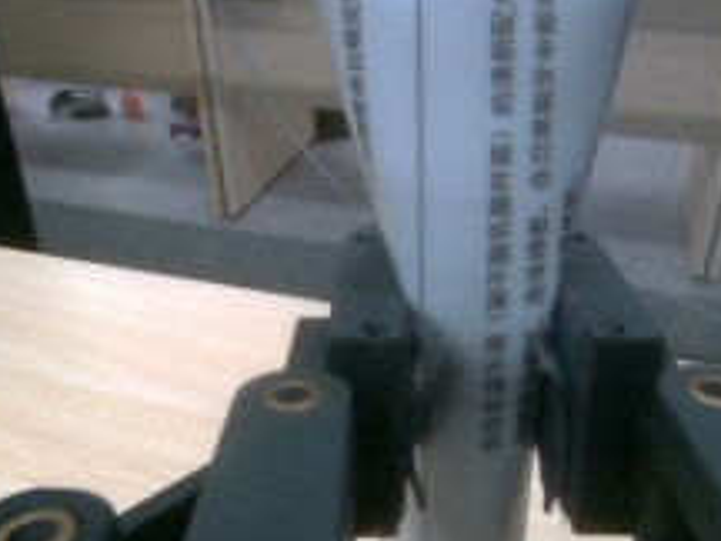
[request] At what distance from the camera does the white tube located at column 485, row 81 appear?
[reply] 68 mm.
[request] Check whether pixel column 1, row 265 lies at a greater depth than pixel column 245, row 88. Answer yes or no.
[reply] No.
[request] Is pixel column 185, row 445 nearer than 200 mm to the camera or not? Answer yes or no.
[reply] No.
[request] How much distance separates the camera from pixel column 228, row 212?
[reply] 1873 mm.
